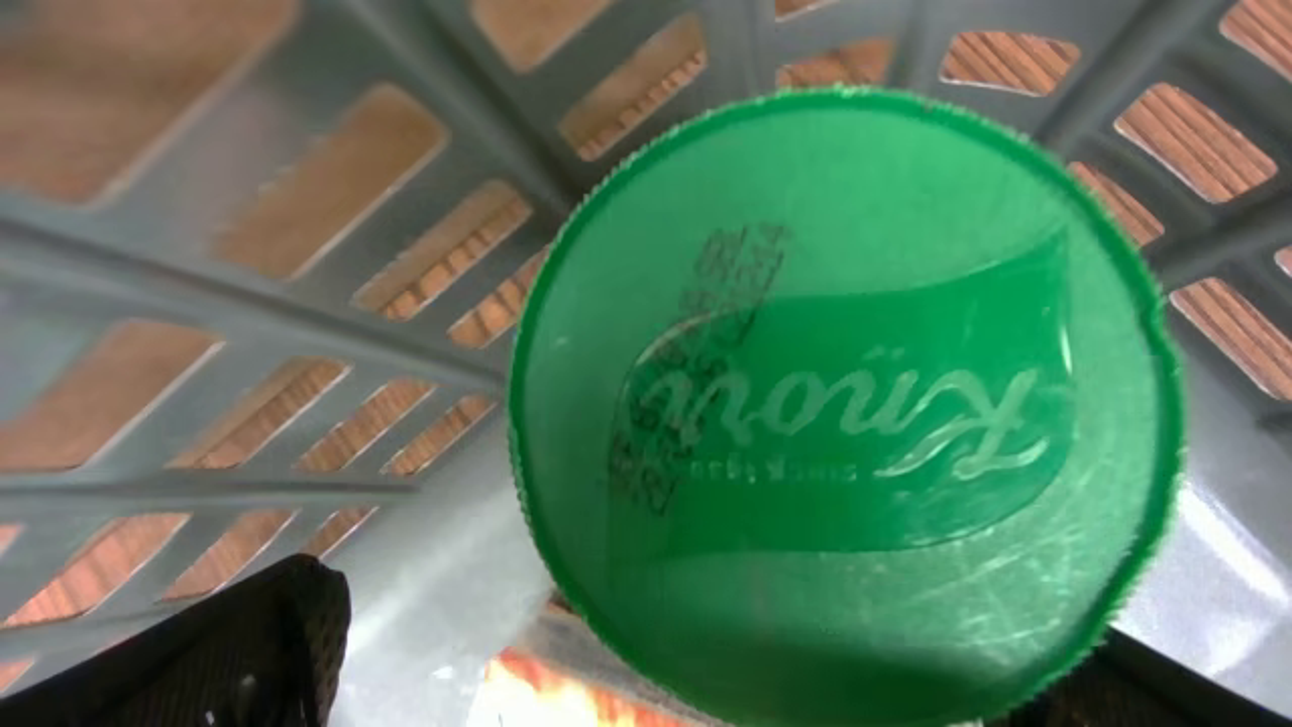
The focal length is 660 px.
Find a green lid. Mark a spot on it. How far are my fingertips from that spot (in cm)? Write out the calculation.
Where the fingertips would meet: at (642, 597), depth: about 9.5 cm
Green lid: at (850, 441), depth: about 5.9 cm
Ahead = object depth - fingertip depth = 5.9 - 9.5 = -3.6 cm
Right of the fingertips: about 1.9 cm
Down from the fingertips: about -2.7 cm
Straight-line distance = sqrt(ahead^2 + right^2 + down^2) = sqrt((-3.6)^2 + 1.9^2 + (-2.7)^2) = 4.9 cm
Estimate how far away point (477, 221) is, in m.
0.09
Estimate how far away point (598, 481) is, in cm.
6.2
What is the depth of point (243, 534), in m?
0.12
